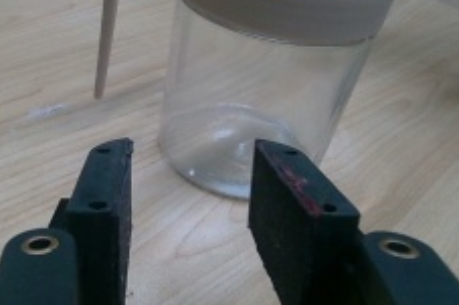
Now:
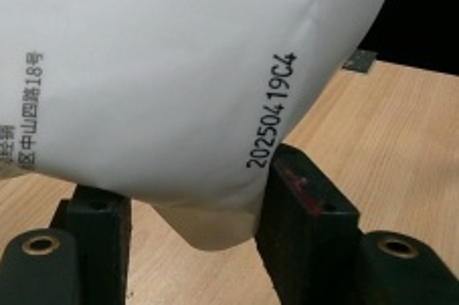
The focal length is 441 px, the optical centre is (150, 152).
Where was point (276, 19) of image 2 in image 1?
out of view
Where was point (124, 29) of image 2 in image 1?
out of view
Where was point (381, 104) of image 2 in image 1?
out of view
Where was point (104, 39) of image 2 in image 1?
out of view
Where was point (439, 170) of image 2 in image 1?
out of view
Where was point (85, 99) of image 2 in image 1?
out of view
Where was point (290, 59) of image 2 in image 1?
out of view
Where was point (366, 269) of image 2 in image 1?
on the gripper
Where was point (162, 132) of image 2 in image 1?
out of view
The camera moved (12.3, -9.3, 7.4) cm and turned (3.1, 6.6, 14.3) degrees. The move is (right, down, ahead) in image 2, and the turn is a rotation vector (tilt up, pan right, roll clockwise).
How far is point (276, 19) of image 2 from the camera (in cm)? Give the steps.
Match in image 1: out of view, so can't triangulate
Depth ≈ 6.7 cm
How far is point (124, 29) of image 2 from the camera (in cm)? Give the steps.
Match in image 1: out of view, so can't triangulate
Depth ≈ 6.4 cm
